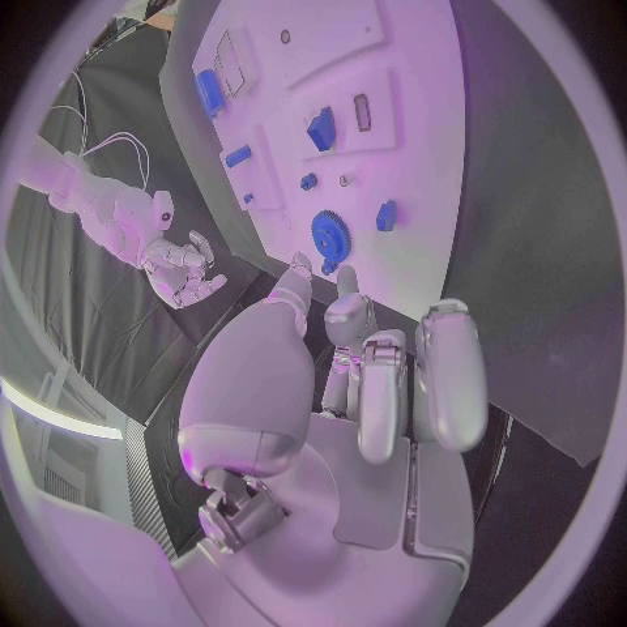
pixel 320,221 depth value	22 centimetres
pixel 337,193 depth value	19 centimetres
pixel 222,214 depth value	49 centimetres
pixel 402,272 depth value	19 centimetres
